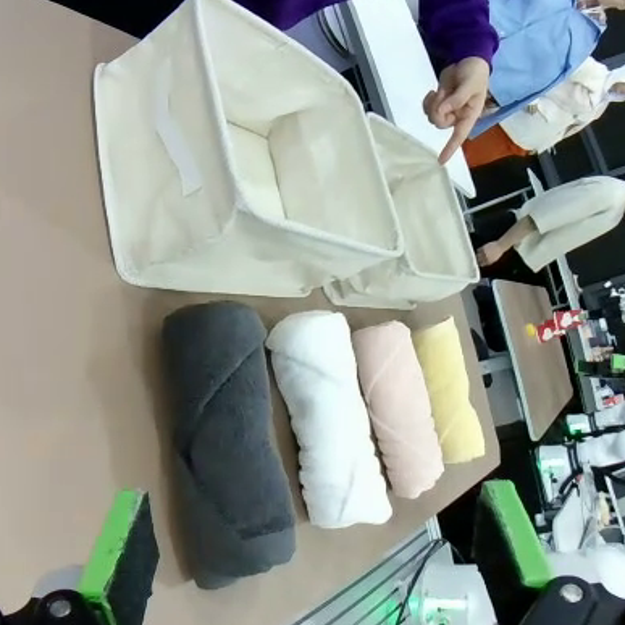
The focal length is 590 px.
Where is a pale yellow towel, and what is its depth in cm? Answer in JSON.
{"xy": [440, 349], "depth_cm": 86.8}
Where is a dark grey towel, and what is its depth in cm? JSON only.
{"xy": [234, 490], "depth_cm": 40.9}
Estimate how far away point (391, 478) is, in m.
0.706
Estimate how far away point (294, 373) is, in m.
0.549
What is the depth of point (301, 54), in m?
0.545
